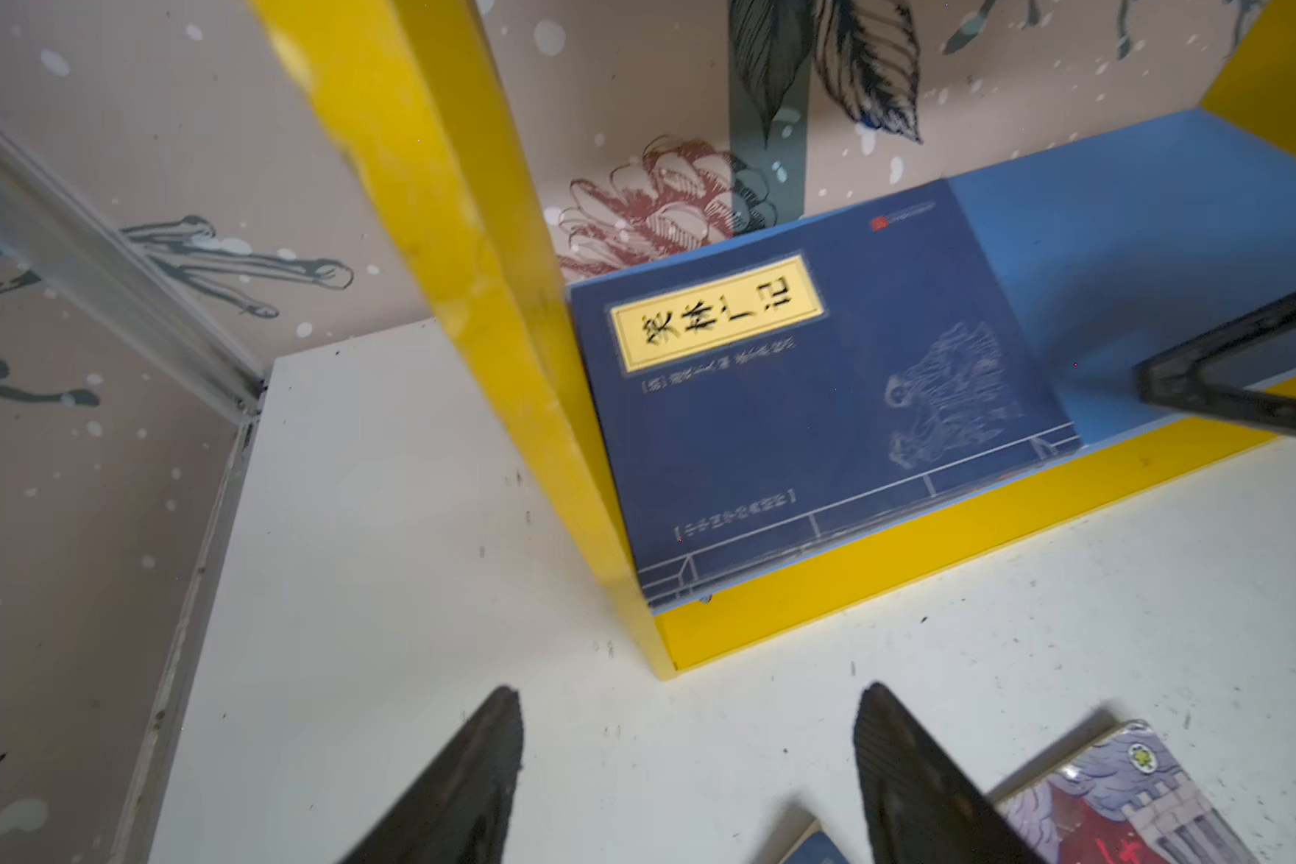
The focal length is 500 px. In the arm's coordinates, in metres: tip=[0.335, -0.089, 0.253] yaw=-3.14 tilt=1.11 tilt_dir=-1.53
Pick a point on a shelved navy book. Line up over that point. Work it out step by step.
Shelved navy book: pixel (818, 380)
Where the gripper would land: (714, 785)
Error right in the image ≈ 0.054 m
Error up in the image ≈ 0.125 m
Image right, in the arm's axes = (cos(yaw), sin(yaw)) = (cos(-3.14), sin(-3.14)) = (-1.000, -0.002)
Image up, in the arm's axes = (-sin(yaw), cos(yaw)) = (0.002, -1.000)
Move = error right · image right + error up · image up = 0.054 · (-1.000, -0.002) + 0.125 · (0.002, -1.000) = (-0.054, -0.125) m
Goal = tip + move = (0.335, -0.089) + (-0.054, -0.125) = (0.281, -0.214) m
Distance to move = √((-0.054)² + (-0.125)²) = 0.136 m
Lined up before moving (within 0.02 m)? 0.136 ≥ 0.02, so no
